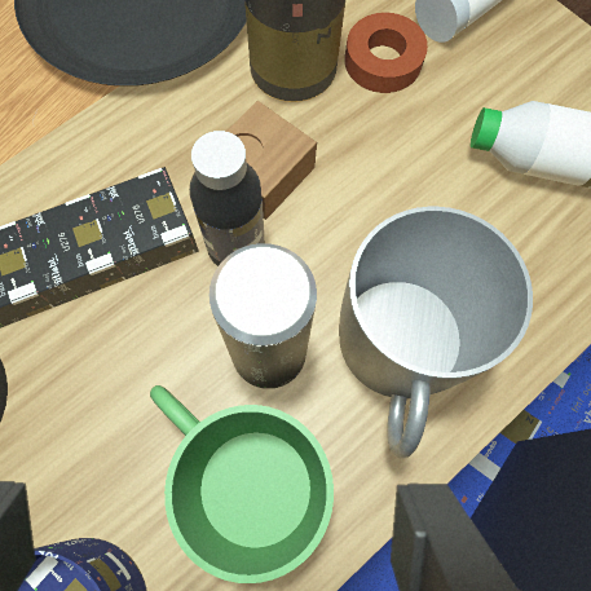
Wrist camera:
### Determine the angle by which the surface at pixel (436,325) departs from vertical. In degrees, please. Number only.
90

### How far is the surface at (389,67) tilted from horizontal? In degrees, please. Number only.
0

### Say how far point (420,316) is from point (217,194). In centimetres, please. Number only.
17.6

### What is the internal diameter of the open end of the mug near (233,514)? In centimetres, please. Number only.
8.1

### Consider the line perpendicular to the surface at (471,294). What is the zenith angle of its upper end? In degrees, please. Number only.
87

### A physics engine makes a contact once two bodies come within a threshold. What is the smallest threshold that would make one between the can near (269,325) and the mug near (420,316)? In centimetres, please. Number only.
2.0

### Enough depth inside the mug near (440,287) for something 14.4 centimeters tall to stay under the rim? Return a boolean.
false

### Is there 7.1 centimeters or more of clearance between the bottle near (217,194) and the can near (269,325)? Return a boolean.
false

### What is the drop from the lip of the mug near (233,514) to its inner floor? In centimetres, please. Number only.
7.3

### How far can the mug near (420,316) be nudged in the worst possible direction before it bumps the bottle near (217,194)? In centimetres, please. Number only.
7.0

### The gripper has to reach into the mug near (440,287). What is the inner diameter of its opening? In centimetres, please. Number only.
9.3

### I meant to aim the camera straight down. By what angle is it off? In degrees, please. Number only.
19

